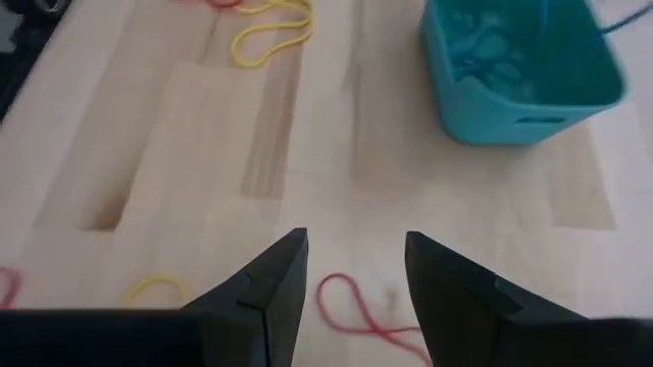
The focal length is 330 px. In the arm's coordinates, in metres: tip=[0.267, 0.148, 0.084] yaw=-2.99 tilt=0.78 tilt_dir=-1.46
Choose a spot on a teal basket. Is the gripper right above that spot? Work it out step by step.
Teal basket: pixel (526, 77)
Where the gripper would land: (338, 283)
Error right in the picture ≈ 0.159 m
Error up in the picture ≈ 0.164 m
Picture right, in the arm's axes = (cos(yaw), sin(yaw)) = (cos(-2.99), sin(-2.99)) = (-0.989, -0.151)
Picture up, in the arm's axes = (-sin(yaw), cos(yaw)) = (0.151, -0.989)
Move = error right × picture right + error up × picture up = 0.159 × (-0.989, -0.151) + 0.164 × (0.151, -0.989) = (-0.132, -0.186) m
Target = tip + move = (0.267, 0.148) + (-0.132, -0.186) = (0.135, -0.038) m
Distance to move = √((-0.132)² + (-0.186)²) = 0.228 m
Lined up (within 0.02 m)? 0.228 ≥ 0.02, so no
